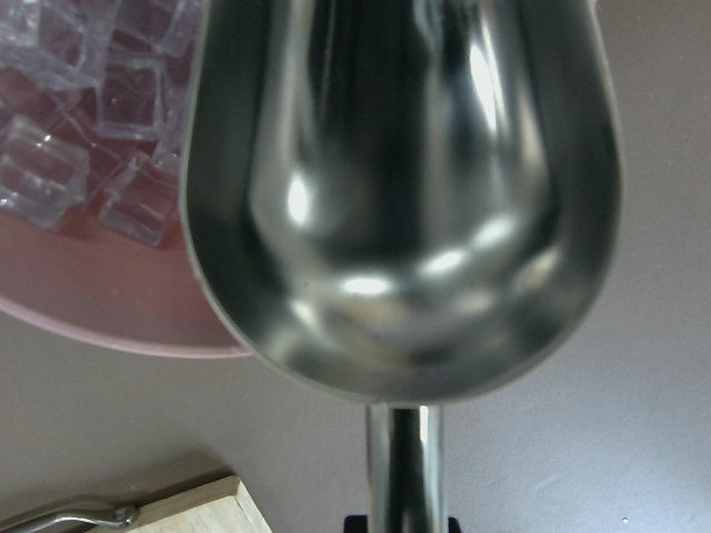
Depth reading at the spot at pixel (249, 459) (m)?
approx. 0.294 m

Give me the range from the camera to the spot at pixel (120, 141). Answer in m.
approx. 0.175 m

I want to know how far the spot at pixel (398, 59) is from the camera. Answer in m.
approx. 0.134 m

